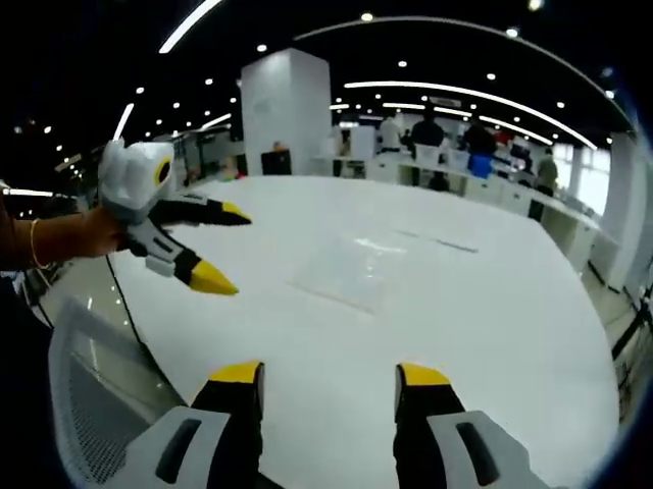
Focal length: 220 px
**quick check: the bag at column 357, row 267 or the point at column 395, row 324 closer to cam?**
the point at column 395, row 324

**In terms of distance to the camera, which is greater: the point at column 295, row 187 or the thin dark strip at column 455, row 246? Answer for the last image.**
the point at column 295, row 187

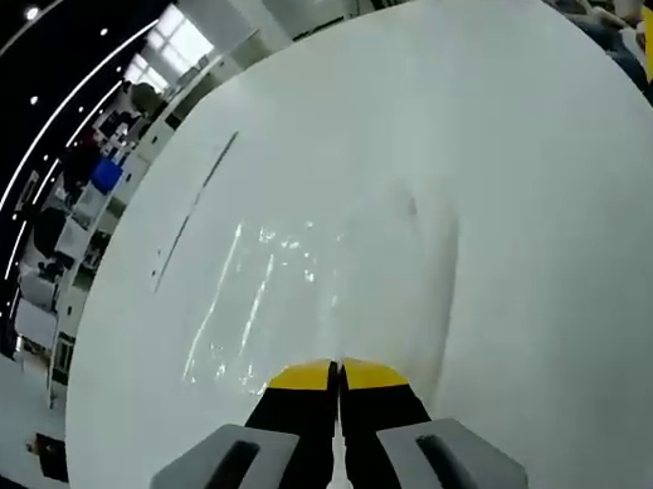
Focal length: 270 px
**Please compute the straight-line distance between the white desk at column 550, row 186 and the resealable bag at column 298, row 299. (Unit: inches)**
7.9 in

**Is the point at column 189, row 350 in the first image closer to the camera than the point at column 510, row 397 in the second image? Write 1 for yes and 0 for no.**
0

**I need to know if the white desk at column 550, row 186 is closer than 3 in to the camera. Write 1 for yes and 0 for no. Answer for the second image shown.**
0

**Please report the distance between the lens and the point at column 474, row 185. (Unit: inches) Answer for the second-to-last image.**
71.0 in

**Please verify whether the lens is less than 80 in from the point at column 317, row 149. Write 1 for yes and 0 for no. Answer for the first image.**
0

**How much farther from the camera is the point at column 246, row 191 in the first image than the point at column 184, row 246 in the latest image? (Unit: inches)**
28.5 in

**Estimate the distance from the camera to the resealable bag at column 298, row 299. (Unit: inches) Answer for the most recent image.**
7.8 in

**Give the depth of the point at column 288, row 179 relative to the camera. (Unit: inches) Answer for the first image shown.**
49.5 in

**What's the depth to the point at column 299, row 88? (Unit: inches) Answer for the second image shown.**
14.5 in

